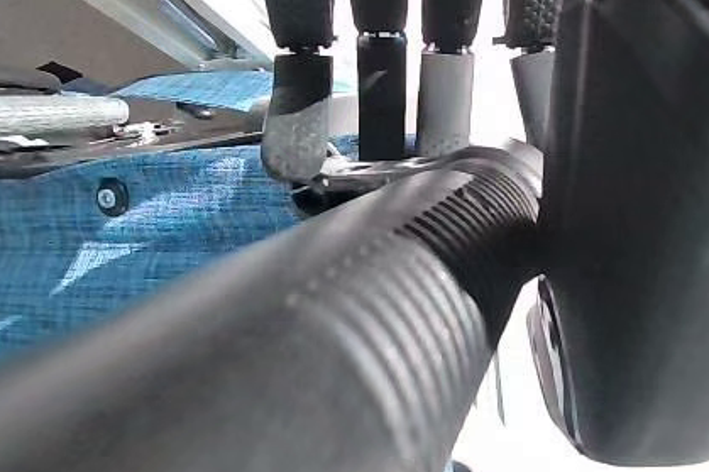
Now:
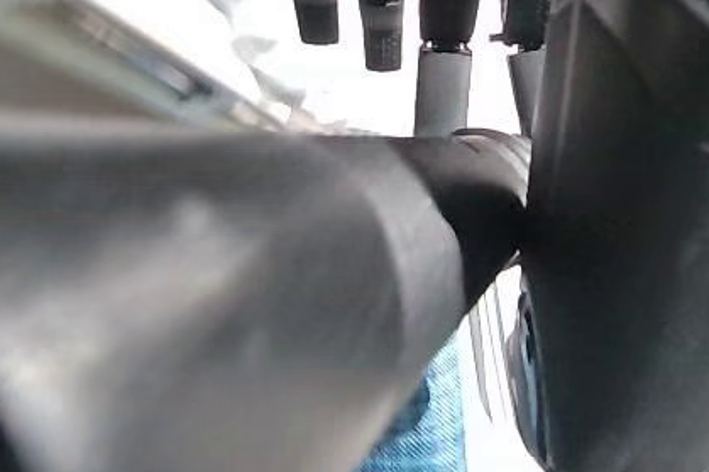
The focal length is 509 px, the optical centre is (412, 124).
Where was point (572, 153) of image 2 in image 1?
on the gripper
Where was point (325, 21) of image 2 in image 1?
on the gripper
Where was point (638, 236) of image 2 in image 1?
on the gripper
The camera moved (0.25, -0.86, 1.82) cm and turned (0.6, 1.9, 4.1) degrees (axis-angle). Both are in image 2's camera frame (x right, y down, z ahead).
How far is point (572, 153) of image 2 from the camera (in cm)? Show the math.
In image 1: it moves with the camera, so can't triangulate
Depth by eye ≈ 6.4 cm
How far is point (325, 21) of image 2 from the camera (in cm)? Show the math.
In image 1: it moves with the camera, so can't triangulate
Depth by eye ≈ 15.5 cm
